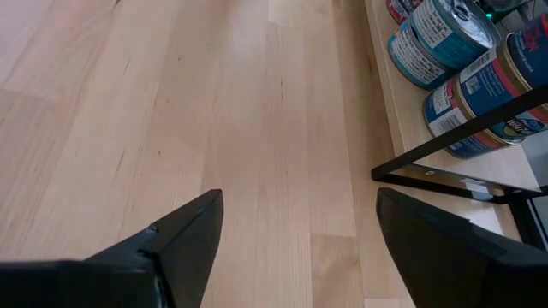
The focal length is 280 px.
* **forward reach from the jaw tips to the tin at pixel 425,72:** 19.6 cm
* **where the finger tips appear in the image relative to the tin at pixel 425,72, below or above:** below
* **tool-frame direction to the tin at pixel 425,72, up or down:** up
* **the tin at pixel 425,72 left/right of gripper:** right
